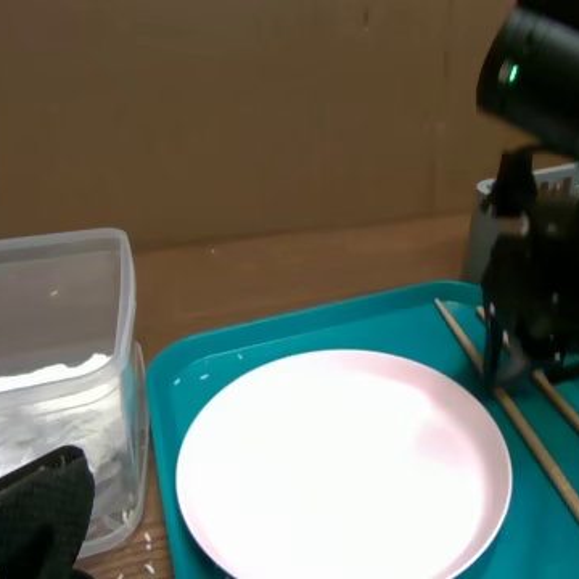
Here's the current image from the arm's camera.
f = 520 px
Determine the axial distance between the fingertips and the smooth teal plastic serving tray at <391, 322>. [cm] About 32.3 centimetres along the axis.
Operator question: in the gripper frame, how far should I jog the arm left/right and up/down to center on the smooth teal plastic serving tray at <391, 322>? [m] Move the gripper 0.040 metres right and 0.151 metres down.
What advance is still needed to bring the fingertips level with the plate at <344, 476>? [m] Looks like 0.153 metres.
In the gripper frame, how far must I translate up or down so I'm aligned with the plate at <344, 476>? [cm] For the arm to point straight at the plate at <344, 476>, its up/down shift in the end effector's frame is 15.7 centimetres down.
